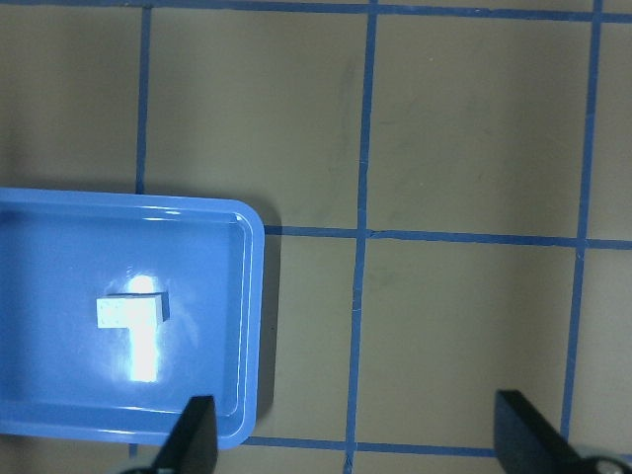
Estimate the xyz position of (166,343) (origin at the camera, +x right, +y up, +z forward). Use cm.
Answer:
(-17.0, -11.9, 51.4)

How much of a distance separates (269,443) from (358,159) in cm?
33.3

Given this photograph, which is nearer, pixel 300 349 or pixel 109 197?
pixel 109 197

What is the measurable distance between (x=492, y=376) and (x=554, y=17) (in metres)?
0.391

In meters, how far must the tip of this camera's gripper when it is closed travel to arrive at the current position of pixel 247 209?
0.336

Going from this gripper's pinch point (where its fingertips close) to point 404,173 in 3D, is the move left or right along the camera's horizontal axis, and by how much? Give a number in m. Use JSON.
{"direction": "right", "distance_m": 0.082}

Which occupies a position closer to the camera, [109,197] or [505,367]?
[109,197]

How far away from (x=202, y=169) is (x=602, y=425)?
20.68 inches

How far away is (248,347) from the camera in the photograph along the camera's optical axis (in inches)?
19.02

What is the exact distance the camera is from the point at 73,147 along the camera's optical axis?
0.504m

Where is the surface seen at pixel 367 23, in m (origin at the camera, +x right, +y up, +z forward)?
(0.053, 0.227, 0.488)

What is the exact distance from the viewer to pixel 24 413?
0.507 meters

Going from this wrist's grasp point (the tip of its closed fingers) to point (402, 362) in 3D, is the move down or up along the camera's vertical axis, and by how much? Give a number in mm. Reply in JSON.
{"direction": "down", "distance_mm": 82}

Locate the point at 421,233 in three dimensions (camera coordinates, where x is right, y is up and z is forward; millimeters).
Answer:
(112, 4, 500)

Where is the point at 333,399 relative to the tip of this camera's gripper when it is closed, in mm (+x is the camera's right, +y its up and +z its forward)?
(5, -124, 353)

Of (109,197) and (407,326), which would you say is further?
(407,326)

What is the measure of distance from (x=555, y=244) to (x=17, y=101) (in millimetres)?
609

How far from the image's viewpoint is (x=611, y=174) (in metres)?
0.491

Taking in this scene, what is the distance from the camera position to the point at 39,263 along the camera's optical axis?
51.1 cm

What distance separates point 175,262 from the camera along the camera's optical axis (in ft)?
1.666

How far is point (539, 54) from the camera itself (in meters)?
0.485

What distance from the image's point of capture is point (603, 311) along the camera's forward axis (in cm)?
50.0

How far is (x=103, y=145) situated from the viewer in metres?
0.503

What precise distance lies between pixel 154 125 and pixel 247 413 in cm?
32.5
